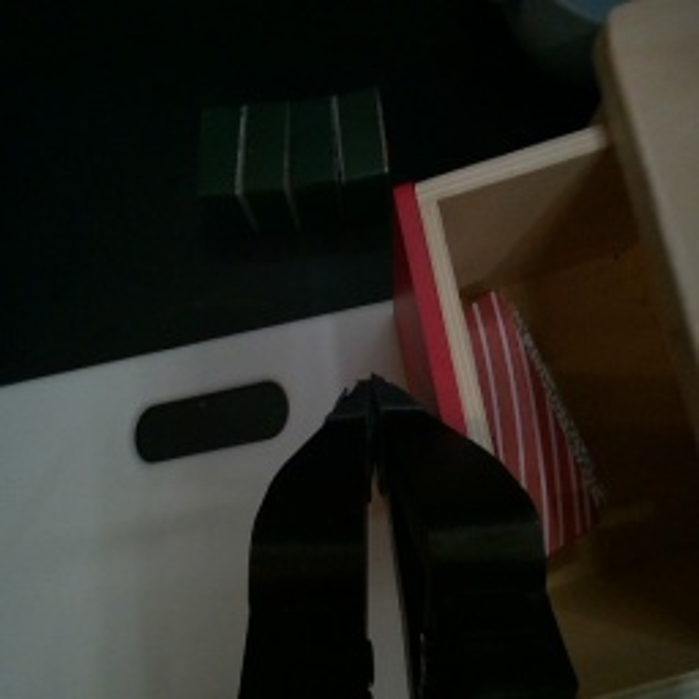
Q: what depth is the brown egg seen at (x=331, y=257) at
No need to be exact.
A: No brown egg in this image
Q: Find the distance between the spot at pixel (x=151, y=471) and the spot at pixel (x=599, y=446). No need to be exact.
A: ~8 inches
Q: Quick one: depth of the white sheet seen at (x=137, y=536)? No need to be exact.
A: ~8 inches
